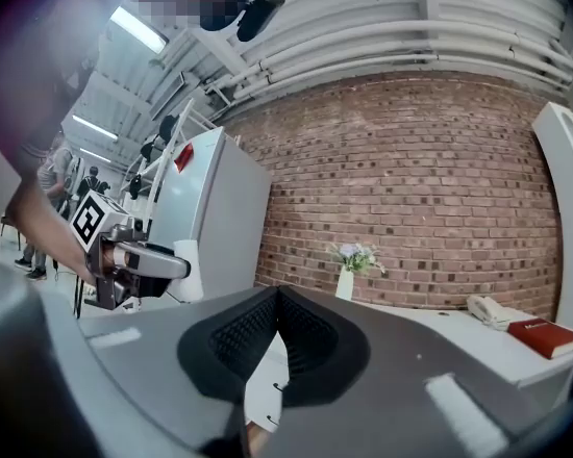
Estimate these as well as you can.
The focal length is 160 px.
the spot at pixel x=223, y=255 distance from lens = 30.9 inches
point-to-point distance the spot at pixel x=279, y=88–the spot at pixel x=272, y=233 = 59.5 inches
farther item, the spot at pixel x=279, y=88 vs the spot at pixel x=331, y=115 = the spot at pixel x=279, y=88
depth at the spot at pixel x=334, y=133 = 40.5 inches
